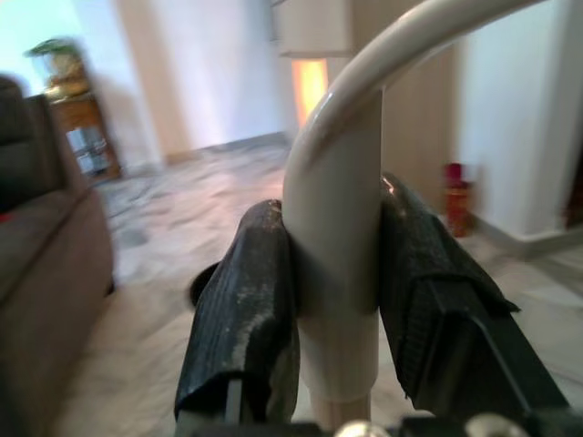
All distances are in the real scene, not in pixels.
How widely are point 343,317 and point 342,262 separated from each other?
0.052 feet

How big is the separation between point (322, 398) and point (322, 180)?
0.065 meters

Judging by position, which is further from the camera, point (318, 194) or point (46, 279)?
point (46, 279)

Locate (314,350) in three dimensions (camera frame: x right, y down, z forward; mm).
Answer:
(6, 34, 92)

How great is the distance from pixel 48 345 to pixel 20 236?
28.0 centimetres

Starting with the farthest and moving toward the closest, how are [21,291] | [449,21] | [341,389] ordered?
[21,291] > [341,389] > [449,21]

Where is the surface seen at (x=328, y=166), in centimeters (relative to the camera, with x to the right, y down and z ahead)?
(0.6, -0.9, 6.6)

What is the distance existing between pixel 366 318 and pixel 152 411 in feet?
3.545

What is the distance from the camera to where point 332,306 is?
81mm

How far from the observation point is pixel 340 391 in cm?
9.7

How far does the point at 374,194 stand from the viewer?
0.071m

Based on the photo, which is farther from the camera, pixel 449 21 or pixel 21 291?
pixel 21 291

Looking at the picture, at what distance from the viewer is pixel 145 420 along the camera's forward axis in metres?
0.948

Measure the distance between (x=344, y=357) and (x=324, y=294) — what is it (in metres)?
0.022

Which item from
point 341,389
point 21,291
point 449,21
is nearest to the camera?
point 449,21

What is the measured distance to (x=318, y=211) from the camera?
0.070m

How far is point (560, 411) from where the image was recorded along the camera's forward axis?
63 millimetres

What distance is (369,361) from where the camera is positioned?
9.6 centimetres

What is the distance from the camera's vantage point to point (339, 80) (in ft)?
0.198

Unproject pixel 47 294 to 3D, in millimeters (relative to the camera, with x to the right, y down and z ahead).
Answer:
(-616, 200, 930)

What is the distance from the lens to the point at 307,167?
0.068 meters
